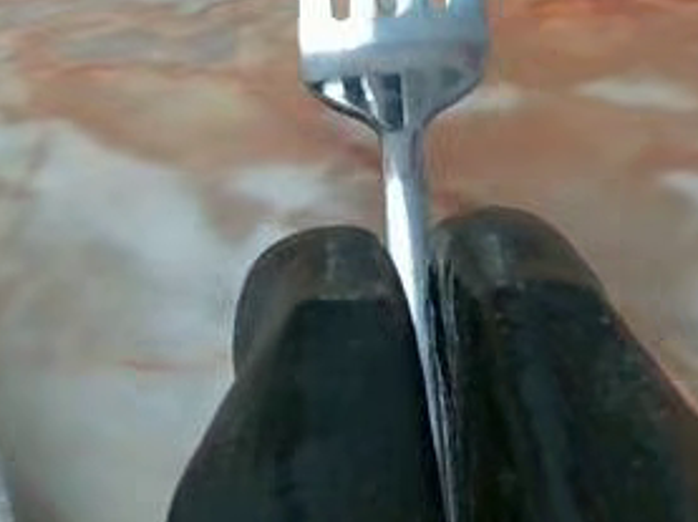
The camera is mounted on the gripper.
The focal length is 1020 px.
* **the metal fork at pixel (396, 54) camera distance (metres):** 0.122
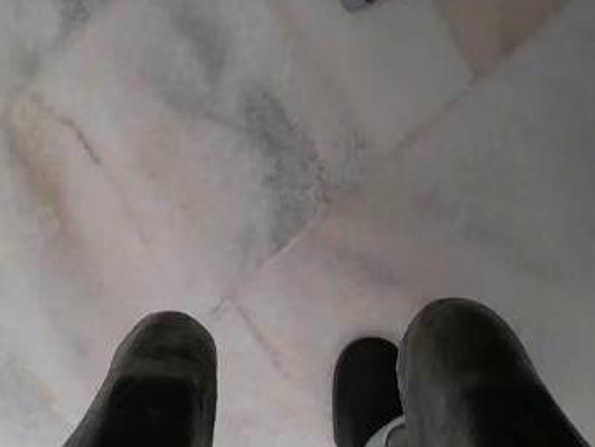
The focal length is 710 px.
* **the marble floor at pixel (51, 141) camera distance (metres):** 0.656
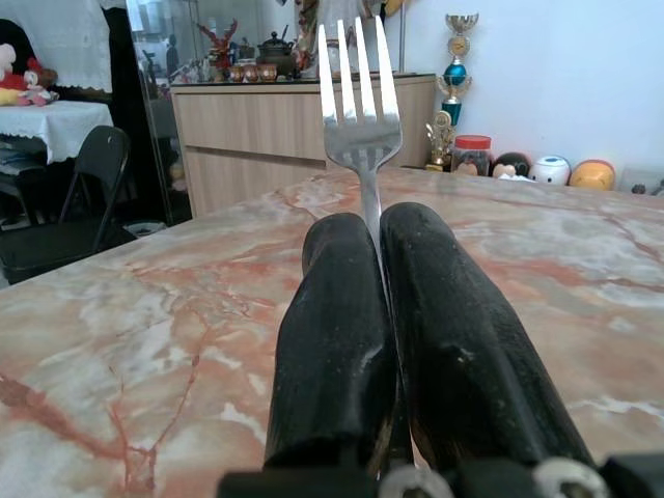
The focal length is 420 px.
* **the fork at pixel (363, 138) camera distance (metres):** 0.118
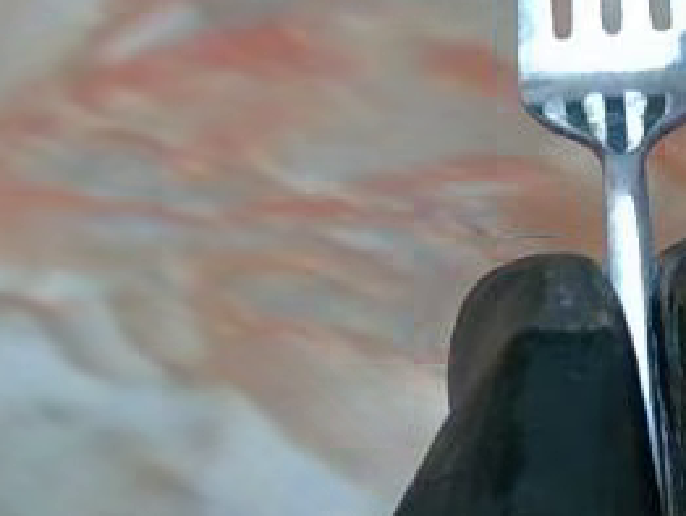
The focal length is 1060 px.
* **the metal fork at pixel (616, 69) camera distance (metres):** 0.118
